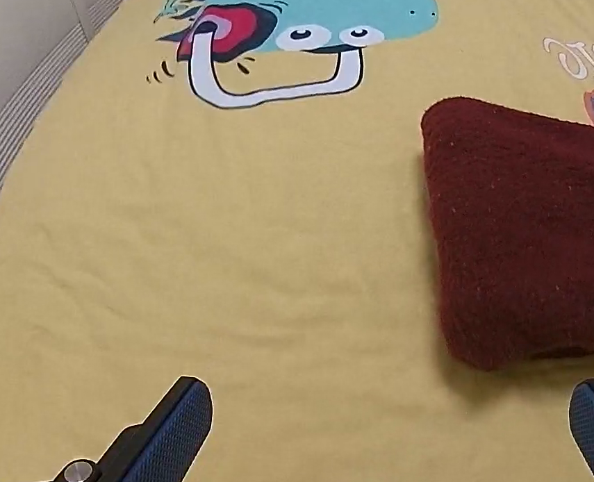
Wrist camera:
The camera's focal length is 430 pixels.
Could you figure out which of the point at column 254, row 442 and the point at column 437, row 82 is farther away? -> point at column 437, row 82
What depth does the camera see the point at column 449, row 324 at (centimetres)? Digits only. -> 26.8
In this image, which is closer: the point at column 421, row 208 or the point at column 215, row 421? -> point at column 215, row 421
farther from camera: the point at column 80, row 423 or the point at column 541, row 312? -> point at column 80, row 423
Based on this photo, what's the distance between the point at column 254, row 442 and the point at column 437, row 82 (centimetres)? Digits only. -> 44.5
